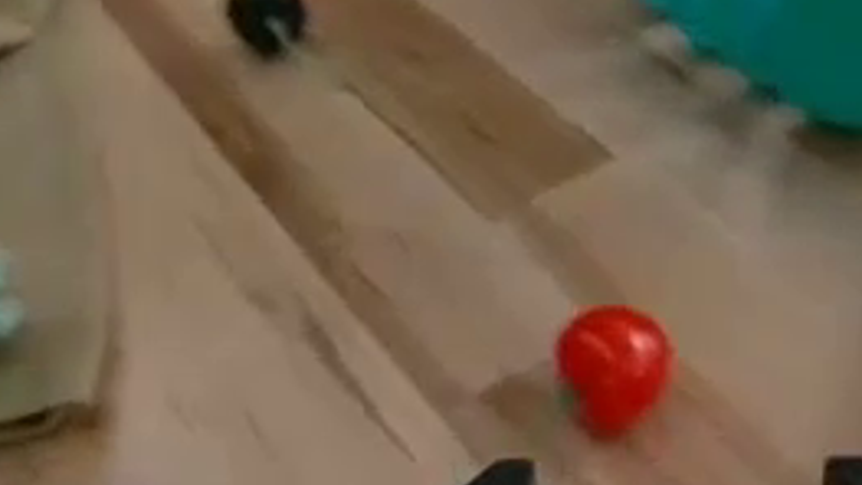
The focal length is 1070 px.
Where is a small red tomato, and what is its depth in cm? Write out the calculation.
Position in the image: (614, 368)
Endpoints: (590, 310), (644, 419)
Span in pixels = sqrt((644 - 590)**2 + (419 - 310)**2) = 122 px
Real span ~ 2.5 cm
Depth = focal length * real span / span in pixels = 1070 * 2.5 / 122 = 21.9 cm
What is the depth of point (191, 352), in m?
0.250
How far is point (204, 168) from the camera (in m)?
0.300
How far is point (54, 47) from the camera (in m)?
0.340
